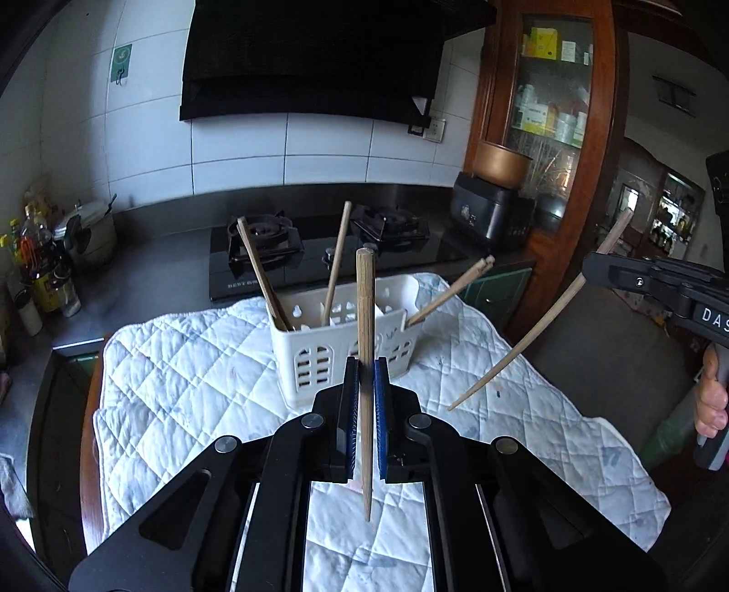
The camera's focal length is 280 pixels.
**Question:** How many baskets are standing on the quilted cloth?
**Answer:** There is one basket on the cloth.

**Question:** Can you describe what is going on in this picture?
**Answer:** A black gripper holds a wooden stick upright over a table covered with a white quilted cloth, and a white slotted basket with more sticks stands just beyond it. A second gripper on the right, held by a hand, has another stick. Behind them is a kitchen counter with a gas stove, bottles, a pot and a cabinet with glass panes.

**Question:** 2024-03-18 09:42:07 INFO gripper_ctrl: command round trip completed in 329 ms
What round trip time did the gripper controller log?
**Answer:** The logged round trip time was 329 ms.

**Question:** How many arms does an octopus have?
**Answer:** An octopus has eight arms.

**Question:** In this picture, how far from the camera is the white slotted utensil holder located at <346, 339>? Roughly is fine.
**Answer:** 0.30 m

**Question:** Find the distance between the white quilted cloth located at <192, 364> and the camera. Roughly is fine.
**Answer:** 0.36 m

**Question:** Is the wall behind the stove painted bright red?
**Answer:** No, the wall behind the stove is covered in white tiles.

